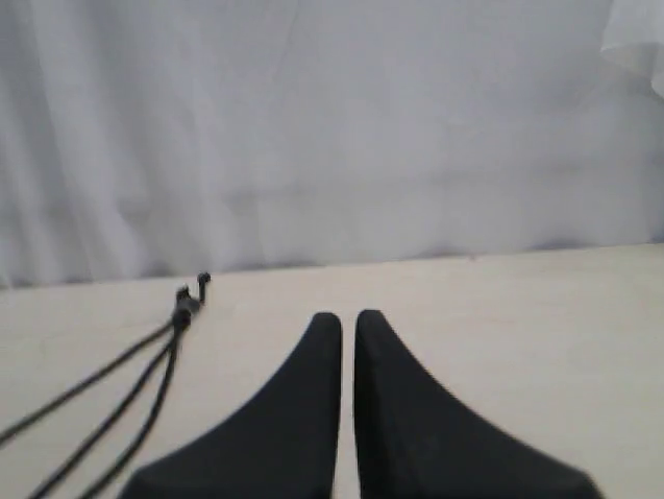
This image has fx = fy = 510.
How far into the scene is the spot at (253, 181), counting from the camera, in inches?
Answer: Estimated at 27.9 inches.
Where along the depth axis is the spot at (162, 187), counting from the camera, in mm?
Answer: The camera is 718 millimeters from the spot at (162, 187).
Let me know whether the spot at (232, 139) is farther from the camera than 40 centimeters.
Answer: Yes.
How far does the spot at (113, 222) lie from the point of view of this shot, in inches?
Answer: About 29.3 inches.
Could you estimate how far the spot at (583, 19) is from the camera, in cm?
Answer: Depth: 59.4 centimeters.
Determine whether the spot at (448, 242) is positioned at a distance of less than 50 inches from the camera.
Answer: Yes.
